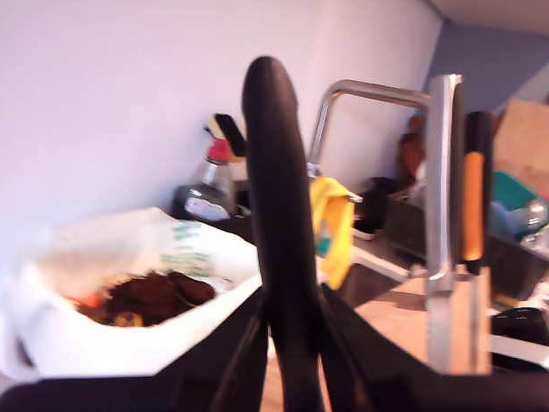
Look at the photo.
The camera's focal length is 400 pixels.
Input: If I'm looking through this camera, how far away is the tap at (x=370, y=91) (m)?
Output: 0.672 m
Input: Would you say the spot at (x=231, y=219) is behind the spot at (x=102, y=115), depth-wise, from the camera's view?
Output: yes
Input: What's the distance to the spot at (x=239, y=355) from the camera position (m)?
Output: 0.088 m
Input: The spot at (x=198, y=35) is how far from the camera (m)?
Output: 0.552 m
